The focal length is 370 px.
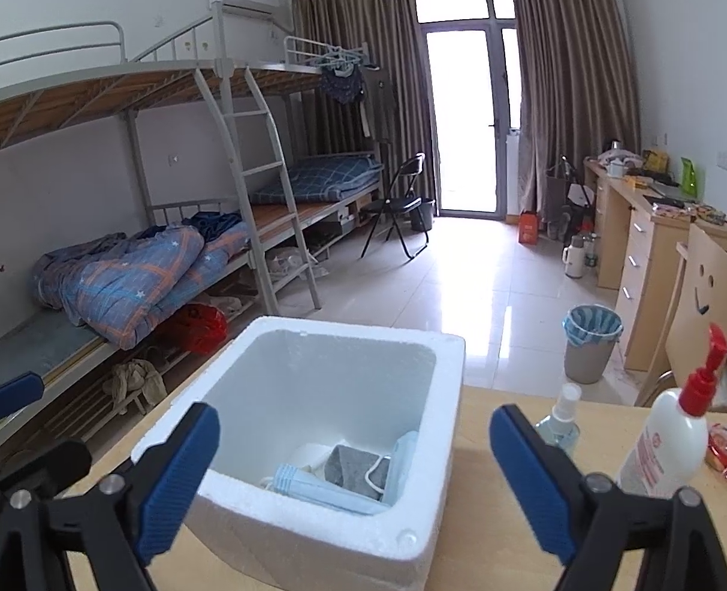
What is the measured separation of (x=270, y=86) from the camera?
8.479ft

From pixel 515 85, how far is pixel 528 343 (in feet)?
8.34

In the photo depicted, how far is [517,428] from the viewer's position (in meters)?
0.10

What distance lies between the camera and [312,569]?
6.33 inches

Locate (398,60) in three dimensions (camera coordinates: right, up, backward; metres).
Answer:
(0.349, 2.238, -2.973)

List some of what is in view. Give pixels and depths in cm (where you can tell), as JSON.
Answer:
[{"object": "pale blue face mask", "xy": [401, 467]}, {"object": "white pump bottle", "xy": [665, 437]}, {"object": "white foam box", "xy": [293, 425], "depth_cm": 32.8}, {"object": "wooden desk", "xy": [503, 587], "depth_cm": 21.0}, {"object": "grey cloth", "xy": [356, 470], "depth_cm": 28.1}, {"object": "small clear spray bottle", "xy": [560, 419]}]

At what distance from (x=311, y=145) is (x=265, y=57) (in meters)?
1.12

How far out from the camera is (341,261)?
9.326ft

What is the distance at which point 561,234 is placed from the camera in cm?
280.8

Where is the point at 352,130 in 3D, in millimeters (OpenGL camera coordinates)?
(-108, 1681, -3498)

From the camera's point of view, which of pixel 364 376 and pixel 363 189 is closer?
pixel 364 376

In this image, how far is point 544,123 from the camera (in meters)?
2.69

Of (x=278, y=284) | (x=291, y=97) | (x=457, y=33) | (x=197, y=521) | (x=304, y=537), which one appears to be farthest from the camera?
(x=291, y=97)

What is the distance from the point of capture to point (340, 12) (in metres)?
2.92

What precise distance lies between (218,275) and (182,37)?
2.05m

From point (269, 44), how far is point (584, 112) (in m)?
3.07

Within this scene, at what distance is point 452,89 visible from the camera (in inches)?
121.73

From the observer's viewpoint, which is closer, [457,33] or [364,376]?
[364,376]
